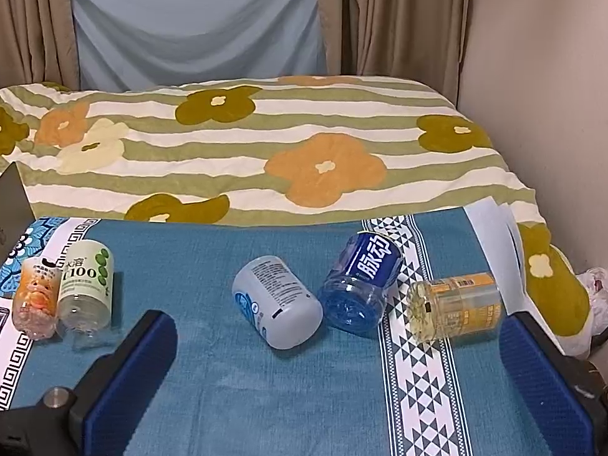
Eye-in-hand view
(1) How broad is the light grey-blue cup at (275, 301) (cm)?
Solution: 6.1 cm
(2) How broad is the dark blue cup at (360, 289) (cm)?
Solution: 6.2 cm
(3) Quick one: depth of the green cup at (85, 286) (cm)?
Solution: 32.6 cm
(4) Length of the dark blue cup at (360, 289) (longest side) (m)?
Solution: 0.105 m
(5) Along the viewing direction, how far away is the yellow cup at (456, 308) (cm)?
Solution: 33.3 cm
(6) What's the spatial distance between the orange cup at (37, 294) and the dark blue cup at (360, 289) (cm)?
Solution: 34.7 cm
